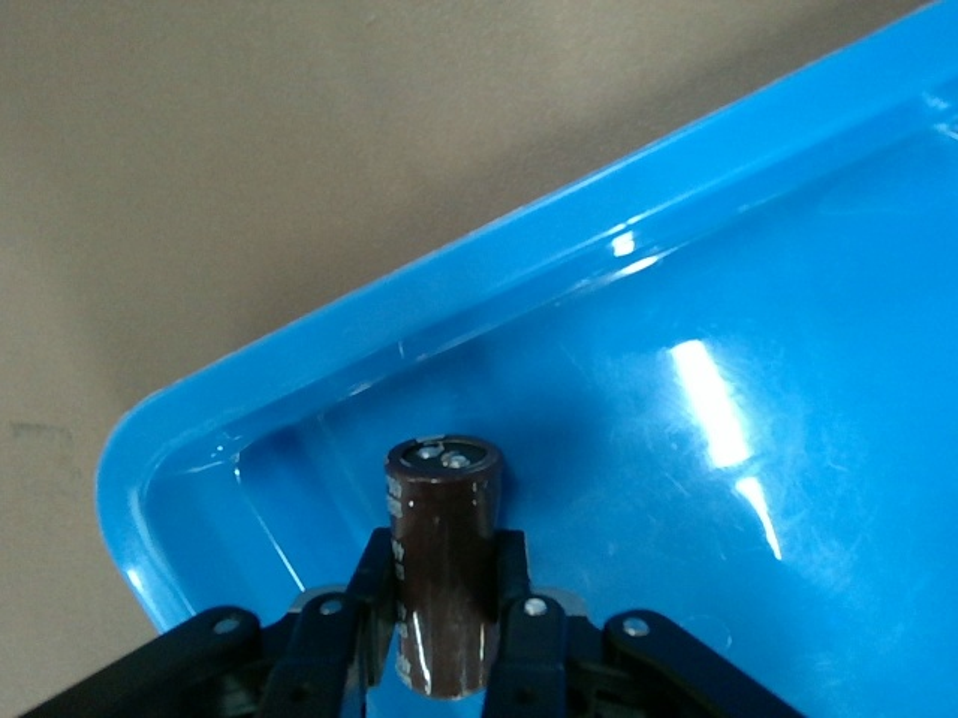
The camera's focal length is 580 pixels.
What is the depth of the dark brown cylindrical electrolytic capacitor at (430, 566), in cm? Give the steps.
True span ~ 2.4 cm
Endpoints: (395, 566), (494, 566)
Span in pixels = 494 - 395 = 99 px
Depth = focal length * true span / span in pixels = 580 * 2.4 / 99 = 14.1 cm
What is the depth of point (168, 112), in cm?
15.4
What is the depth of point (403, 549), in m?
0.14
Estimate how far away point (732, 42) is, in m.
0.14
